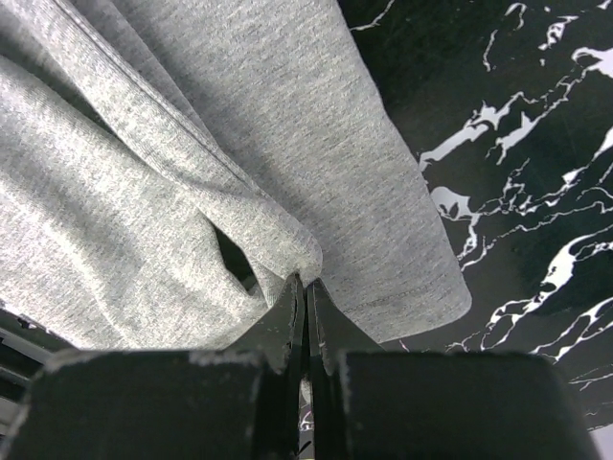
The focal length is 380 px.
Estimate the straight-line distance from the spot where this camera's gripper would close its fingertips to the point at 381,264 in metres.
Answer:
0.033

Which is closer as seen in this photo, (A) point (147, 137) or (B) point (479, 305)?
(A) point (147, 137)

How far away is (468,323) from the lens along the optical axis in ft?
0.714

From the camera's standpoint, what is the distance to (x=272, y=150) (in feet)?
0.474

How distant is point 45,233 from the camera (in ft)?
0.538

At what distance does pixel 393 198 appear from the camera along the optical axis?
149 millimetres

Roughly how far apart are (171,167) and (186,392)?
0.116m

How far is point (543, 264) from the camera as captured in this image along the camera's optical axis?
0.195 metres

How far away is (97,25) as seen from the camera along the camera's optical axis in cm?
11.7

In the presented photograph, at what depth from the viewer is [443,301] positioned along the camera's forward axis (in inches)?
6.41

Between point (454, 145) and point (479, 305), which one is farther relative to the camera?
point (479, 305)

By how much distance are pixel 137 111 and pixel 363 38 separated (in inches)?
3.28

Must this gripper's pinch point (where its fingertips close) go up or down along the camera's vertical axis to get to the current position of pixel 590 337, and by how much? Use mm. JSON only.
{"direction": "down", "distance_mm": 45}

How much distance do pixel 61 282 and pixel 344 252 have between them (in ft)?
0.435

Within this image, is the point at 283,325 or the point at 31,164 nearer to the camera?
the point at 283,325

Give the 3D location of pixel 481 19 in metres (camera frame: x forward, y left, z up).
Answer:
(0.133, -0.061, 0.077)

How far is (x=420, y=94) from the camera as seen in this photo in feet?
0.479

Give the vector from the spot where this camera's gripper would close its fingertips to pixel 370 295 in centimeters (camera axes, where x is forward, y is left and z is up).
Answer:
(1.4, -2.8, -0.7)

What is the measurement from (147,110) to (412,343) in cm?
18.6

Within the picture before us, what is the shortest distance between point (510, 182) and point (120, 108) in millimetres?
162

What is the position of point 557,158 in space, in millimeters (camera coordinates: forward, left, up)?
(163, -109, 33)

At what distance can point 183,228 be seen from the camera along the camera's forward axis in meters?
0.157

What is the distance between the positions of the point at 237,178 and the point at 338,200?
0.041m

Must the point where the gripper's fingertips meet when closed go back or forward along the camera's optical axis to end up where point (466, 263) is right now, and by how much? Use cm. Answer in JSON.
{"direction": "forward", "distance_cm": 4.4}

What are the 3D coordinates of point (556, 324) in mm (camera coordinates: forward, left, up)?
(221, -146, -54)

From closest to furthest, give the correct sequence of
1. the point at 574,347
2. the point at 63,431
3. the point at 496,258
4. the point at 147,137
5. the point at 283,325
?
1. the point at 63,431
2. the point at 283,325
3. the point at 147,137
4. the point at 496,258
5. the point at 574,347

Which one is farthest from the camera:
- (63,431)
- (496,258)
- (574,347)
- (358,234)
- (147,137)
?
(574,347)
